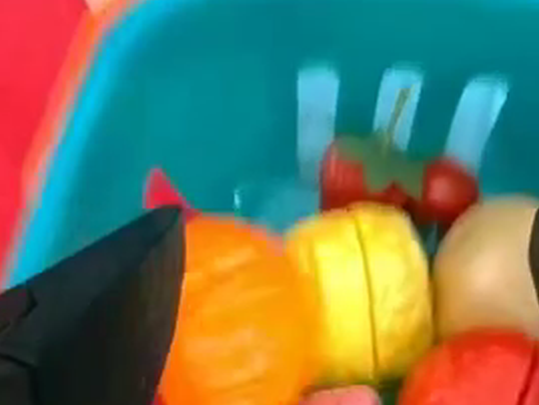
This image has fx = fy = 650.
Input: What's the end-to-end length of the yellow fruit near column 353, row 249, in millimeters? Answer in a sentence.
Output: The object referred to as the yellow fruit near column 353, row 249 is roughly 49 mm long.
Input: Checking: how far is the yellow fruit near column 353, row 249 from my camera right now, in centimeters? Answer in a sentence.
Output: The distance between the lens and the yellow fruit near column 353, row 249 is 18.5 cm.
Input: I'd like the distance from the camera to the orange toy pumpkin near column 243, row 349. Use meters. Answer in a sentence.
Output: Looking through the camera, the orange toy pumpkin near column 243, row 349 is about 0.150 m away.
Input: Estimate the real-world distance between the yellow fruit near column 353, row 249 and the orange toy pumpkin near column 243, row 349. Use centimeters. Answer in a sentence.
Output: A straight line from the yellow fruit near column 353, row 249 to the orange toy pumpkin near column 243, row 349 would be 4.8 cm long.
